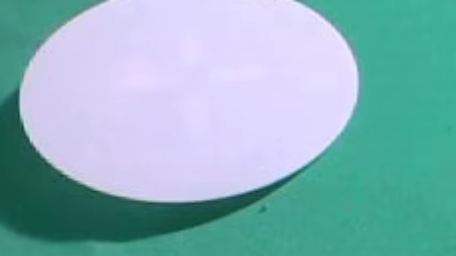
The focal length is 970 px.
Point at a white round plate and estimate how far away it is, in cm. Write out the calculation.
Location: (181, 94)
Opposite edges: (20, 92), (357, 92)
Apparent span = 357 - 20 = 337 px
Physical span: about 11.8 cm
Distance from the camera = focal length * physical span / apparent span = 970 * 11.8 / 337 = 34.0 cm
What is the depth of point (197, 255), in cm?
29.7
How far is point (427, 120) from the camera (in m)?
0.333
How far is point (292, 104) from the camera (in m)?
0.341
